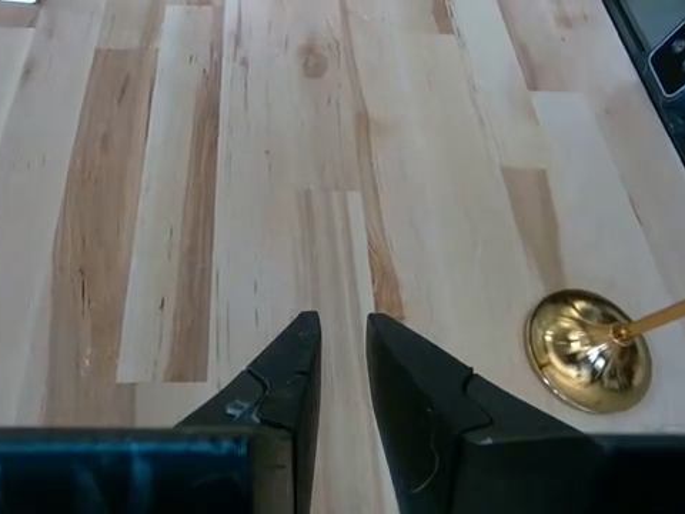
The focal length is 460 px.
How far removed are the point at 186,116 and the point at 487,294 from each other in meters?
0.218

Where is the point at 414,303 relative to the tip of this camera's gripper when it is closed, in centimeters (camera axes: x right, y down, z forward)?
(3.9, 0.5, 15.4)

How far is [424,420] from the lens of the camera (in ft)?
0.231

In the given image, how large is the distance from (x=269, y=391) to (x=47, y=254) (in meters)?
0.229

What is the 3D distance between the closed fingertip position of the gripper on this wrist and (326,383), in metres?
0.132

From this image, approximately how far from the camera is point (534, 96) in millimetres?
355

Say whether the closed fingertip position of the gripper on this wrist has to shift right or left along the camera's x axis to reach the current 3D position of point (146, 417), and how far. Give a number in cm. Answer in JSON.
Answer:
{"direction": "left", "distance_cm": 9.4}

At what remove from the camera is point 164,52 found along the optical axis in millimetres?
318

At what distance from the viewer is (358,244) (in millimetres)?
274

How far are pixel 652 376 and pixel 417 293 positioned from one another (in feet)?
0.451

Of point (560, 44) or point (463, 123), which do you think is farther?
point (560, 44)

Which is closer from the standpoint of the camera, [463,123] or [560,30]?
[463,123]

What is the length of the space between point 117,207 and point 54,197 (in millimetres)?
37

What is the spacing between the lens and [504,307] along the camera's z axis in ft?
0.893

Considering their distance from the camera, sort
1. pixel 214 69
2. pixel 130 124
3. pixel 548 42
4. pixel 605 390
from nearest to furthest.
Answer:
1. pixel 605 390
2. pixel 130 124
3. pixel 214 69
4. pixel 548 42

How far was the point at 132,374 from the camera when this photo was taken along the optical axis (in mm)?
219

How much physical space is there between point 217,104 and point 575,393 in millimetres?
272

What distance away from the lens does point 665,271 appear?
303 mm

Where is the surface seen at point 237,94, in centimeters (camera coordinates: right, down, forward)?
(-7.2, -11.0, 31.1)

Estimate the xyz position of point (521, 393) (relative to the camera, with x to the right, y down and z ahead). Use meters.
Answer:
(0.094, 0.072, 0.251)

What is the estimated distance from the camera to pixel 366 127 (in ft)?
1.034

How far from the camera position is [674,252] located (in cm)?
31.1

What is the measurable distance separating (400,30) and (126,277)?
10.91 inches

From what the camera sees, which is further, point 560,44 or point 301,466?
point 560,44

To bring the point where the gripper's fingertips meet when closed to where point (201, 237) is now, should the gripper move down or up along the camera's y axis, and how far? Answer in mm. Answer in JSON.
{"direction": "up", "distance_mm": 32}

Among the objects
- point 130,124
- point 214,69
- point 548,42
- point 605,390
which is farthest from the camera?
point 548,42

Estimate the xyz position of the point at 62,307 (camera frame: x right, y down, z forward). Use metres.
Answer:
(-0.146, 0.026, 0.227)
